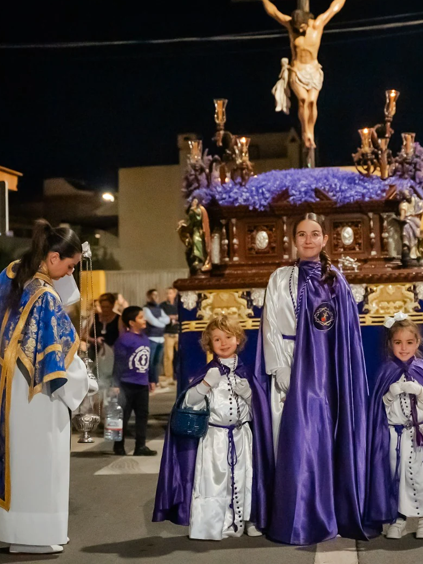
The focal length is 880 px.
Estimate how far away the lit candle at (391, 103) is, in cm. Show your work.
Endpoints: (392, 89), (390, 120)
True span ≈ 36.8 cm
Apparent span = √((392 − 390)² + (120 − 89)²) = 31 px
Distance = focal length × true span ÷ apparent span = 880 × 36.8 ÷ 31 = 1044.6 cm
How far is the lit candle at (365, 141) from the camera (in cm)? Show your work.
Endpoints: (365, 127), (369, 153)
True span ≈ 30.0 cm
Apparent span = √((369 − 365)² + (153 − 127)²) = 26 px
Distance = focal length × true span ÷ apparent span = 880 × 30.0 ÷ 26 = 1015.4 cm
